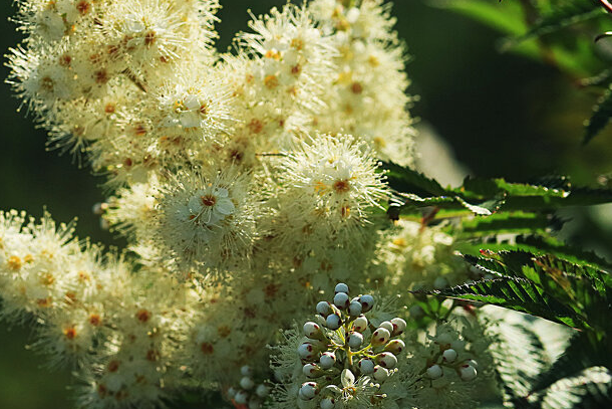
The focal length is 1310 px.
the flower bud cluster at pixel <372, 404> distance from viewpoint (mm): 282
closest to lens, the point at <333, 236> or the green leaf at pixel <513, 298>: green leaf at pixel <513, 298>
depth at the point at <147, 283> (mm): 337
